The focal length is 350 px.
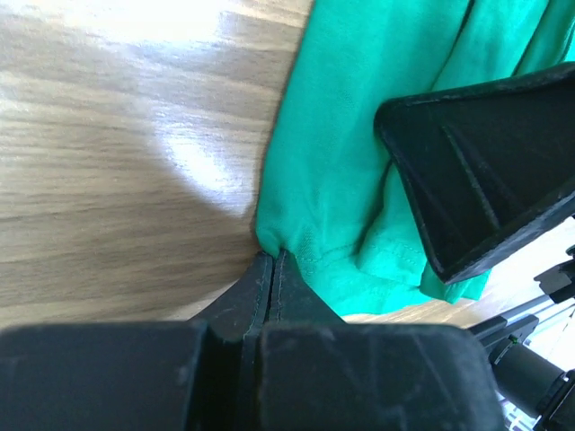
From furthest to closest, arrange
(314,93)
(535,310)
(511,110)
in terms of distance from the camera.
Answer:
1. (535,310)
2. (314,93)
3. (511,110)

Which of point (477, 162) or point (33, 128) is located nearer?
point (33, 128)

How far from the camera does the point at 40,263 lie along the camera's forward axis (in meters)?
0.103

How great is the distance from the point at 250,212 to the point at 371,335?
0.108 meters

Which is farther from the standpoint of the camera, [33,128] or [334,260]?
[334,260]

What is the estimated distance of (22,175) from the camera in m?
0.091

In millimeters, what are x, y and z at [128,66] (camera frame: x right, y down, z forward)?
(-44, -42, 95)

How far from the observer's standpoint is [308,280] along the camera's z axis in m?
0.164

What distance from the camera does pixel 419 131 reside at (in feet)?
0.425

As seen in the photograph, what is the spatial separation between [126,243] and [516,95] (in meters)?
0.127

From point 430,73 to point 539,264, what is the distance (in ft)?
1.135

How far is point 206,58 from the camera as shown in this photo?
0.105 meters

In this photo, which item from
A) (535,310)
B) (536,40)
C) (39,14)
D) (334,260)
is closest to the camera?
(39,14)

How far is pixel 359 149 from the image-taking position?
0.149 m

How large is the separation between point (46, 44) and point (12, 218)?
0.152 ft

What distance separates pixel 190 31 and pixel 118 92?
0.027m

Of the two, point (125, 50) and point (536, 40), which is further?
point (536, 40)

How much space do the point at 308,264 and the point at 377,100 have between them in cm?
7.6

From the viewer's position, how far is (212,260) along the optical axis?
13.7 centimetres

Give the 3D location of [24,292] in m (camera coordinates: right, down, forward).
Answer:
(-0.079, 0.021, 0.103)

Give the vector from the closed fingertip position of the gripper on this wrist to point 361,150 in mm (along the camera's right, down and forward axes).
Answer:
(36, -46, 1)

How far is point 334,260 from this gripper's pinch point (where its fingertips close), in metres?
0.034

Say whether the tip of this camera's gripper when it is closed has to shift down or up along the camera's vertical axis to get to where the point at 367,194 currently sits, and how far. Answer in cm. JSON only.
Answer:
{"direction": "up", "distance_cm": 2.8}

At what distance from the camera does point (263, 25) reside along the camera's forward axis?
11.1 cm

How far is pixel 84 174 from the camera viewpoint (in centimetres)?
9.9

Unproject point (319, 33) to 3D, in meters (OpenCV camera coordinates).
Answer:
(0.010, -0.064, 0.119)

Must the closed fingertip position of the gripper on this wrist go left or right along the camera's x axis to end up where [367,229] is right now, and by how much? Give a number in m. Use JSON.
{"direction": "right", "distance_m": 0.045}
